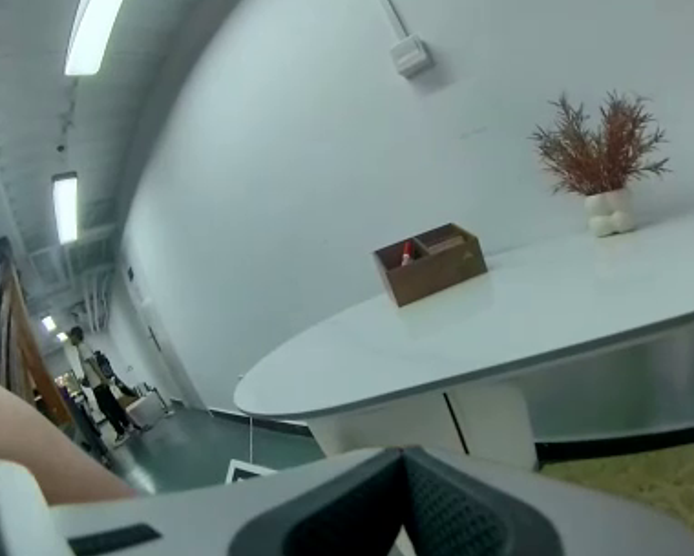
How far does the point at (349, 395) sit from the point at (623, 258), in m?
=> Approximately 0.388 meters.
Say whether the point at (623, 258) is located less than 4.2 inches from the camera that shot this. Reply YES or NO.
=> NO.
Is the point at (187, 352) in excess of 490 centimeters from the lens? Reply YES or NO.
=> NO.
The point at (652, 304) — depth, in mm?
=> Approximately 142 millimeters.
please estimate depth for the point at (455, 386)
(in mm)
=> Approximately 199 millimeters.
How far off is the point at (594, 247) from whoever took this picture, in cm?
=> Approximately 35.5 centimeters.
